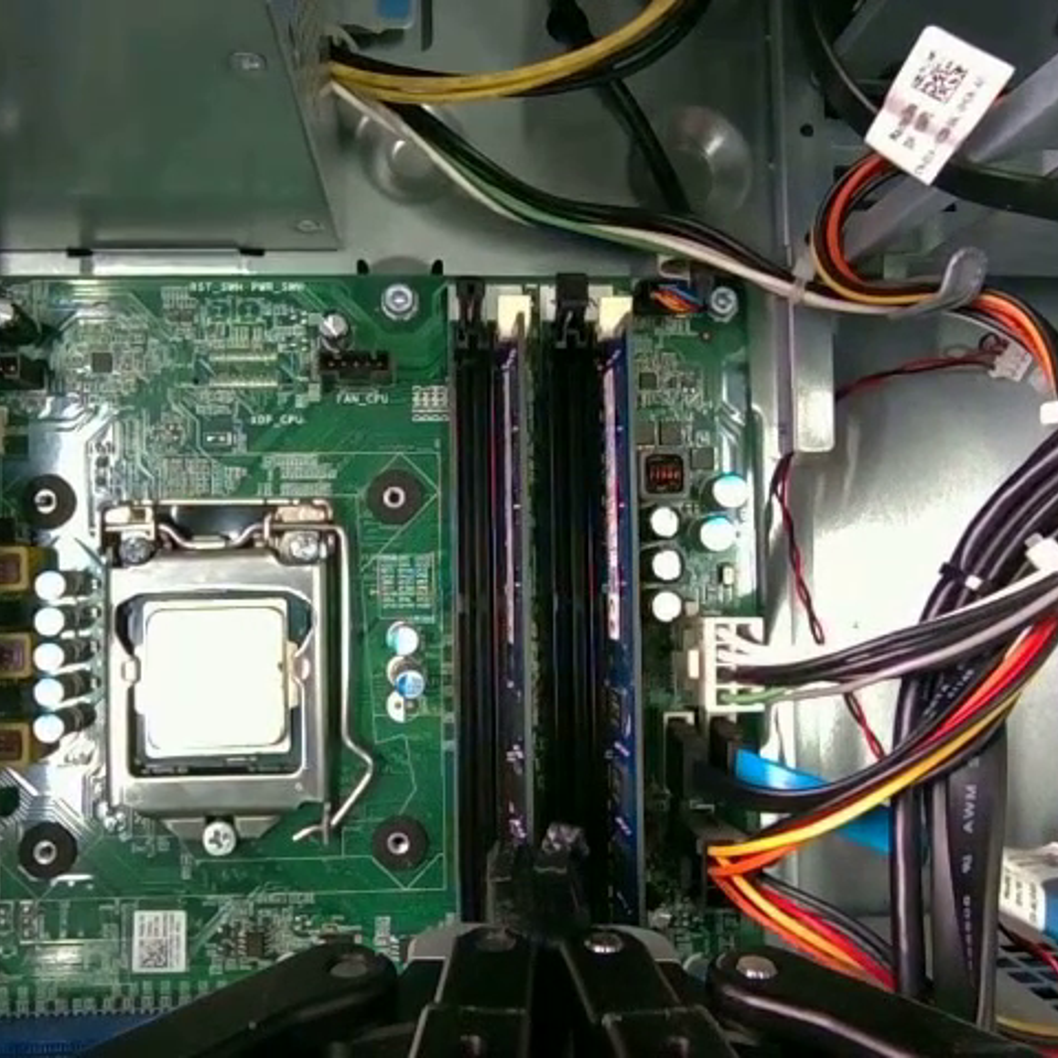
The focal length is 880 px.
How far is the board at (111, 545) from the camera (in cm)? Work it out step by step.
Physical size ≈ 15.7 cm
Edge pixels: (109, 280), (115, 1010)
Size in pixels = √((115 − 109)² + (1010 − 280)²) = 730 px
Depth = focal length × physical size / size in pixels = 880 × 15.7 / 730 = 18.9 cm
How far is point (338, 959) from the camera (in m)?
0.11
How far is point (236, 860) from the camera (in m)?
0.19
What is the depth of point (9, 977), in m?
0.18
